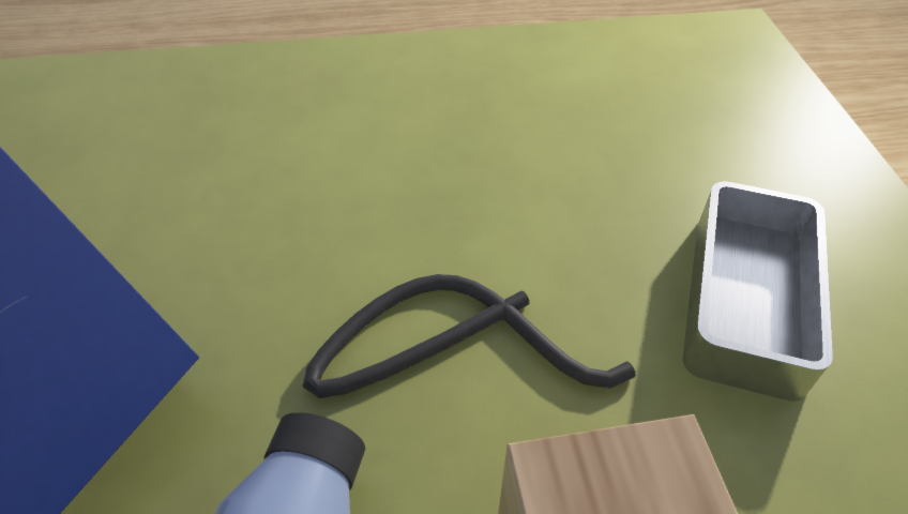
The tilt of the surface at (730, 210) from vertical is 0°.
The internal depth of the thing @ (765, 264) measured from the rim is 2.0 centimetres.
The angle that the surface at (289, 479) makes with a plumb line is 67°.
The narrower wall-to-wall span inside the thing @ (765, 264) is 4.1 centimetres.
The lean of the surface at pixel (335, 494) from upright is 32°.
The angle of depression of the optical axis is 49°.
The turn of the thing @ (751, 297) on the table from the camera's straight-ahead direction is 18°.
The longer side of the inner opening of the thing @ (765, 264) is 8.6 centimetres.
